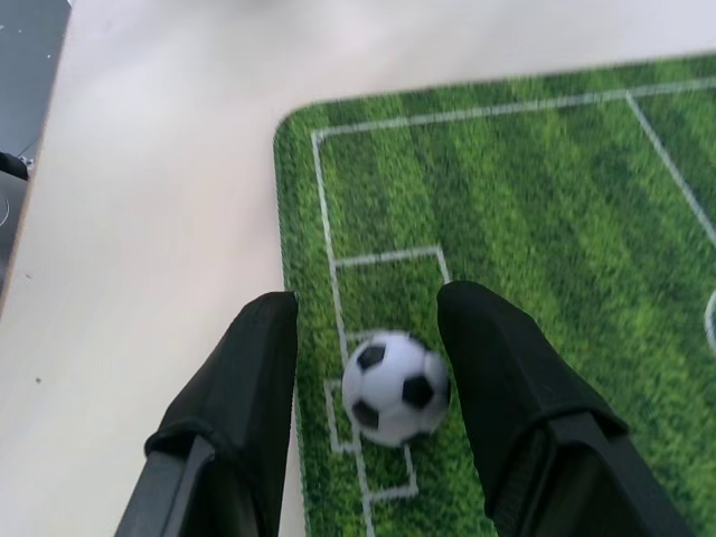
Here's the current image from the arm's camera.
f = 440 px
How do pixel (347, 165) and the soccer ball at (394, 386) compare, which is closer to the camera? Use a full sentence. Weighing pixel (347, 165) against the soccer ball at (394, 386) for camera distance, the nearer is the soccer ball at (394, 386).
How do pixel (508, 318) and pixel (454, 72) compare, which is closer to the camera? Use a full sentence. Weighing pixel (508, 318) against pixel (454, 72) for camera distance, the nearer is pixel (508, 318).
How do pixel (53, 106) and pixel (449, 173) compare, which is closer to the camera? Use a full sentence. Weighing pixel (53, 106) against pixel (449, 173) for camera distance, the nearer is pixel (449, 173).
